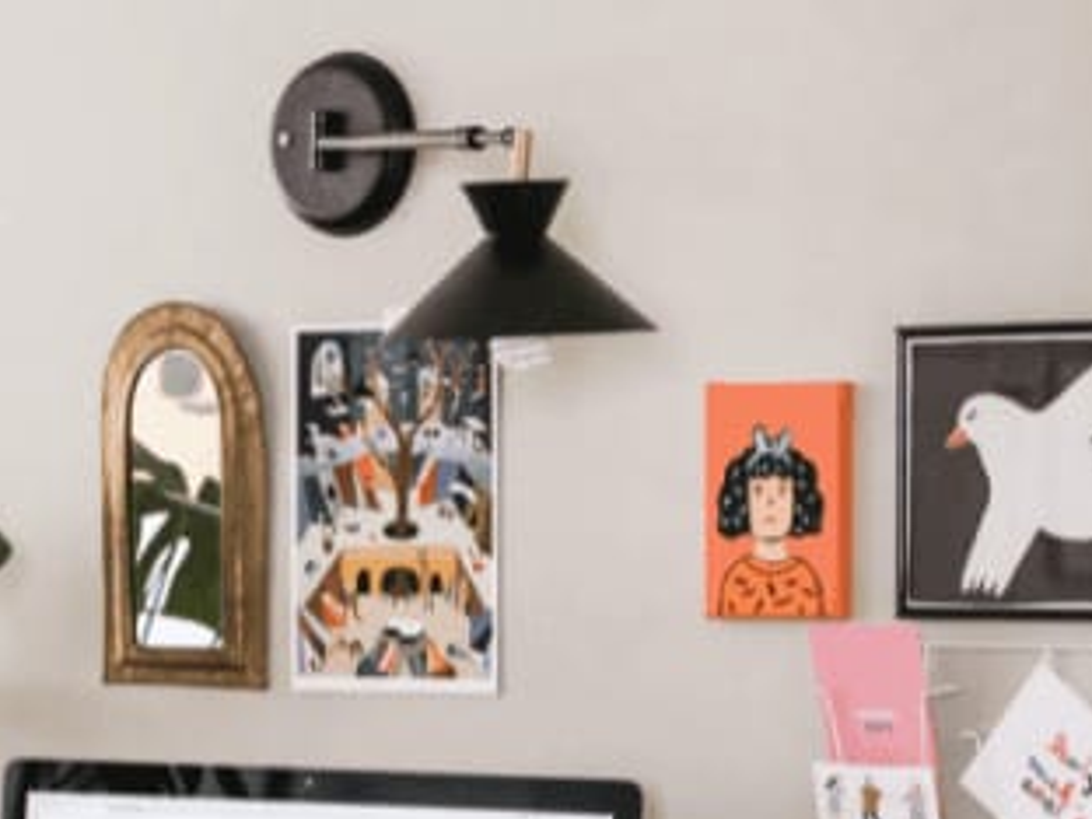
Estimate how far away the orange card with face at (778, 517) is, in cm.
279.5
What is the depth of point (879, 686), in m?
2.748
